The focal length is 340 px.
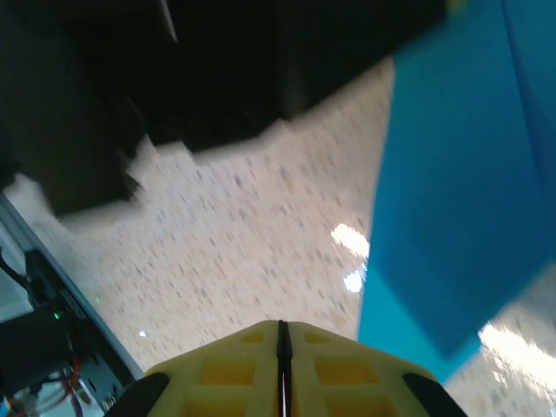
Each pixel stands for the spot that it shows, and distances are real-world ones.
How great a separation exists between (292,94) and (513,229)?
7.9 cm

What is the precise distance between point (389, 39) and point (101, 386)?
364 millimetres

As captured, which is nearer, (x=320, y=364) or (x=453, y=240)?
(x=320, y=364)

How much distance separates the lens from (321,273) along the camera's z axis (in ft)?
0.470

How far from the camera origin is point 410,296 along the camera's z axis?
0.121 metres

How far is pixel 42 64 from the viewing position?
35mm

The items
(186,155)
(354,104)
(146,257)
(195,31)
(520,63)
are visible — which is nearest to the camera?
(195,31)

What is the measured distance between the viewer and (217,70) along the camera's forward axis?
0.062m

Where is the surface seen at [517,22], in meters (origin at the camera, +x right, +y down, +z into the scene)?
(0.062, -0.050, 0.088)

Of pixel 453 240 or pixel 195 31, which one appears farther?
pixel 453 240

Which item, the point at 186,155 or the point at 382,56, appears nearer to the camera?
the point at 382,56

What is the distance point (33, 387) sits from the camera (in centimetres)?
32.1

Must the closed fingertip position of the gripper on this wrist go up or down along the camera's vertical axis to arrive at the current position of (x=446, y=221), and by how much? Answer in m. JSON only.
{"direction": "up", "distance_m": 0.032}

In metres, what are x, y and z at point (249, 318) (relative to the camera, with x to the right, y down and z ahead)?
(-0.015, 0.055, 0.177)

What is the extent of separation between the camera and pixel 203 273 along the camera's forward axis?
19.3cm

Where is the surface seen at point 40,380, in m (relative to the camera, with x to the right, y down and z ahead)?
(-0.215, 0.152, 0.303)

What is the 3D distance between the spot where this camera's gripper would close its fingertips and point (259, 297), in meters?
0.077

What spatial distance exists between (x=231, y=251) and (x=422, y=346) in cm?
9.7

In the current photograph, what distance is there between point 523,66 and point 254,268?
128 mm

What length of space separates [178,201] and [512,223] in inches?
6.24

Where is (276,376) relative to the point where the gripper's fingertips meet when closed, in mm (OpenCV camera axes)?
(-2, -4, -31)

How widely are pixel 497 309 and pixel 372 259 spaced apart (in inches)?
1.65

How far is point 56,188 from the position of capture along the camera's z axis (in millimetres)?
40

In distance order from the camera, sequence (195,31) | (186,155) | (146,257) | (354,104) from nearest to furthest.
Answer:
(195,31), (354,104), (186,155), (146,257)

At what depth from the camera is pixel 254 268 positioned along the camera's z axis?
167 millimetres

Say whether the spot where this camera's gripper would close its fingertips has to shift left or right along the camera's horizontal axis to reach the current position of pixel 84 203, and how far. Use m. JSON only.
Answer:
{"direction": "left", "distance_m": 0.025}

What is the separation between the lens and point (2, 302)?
403 mm
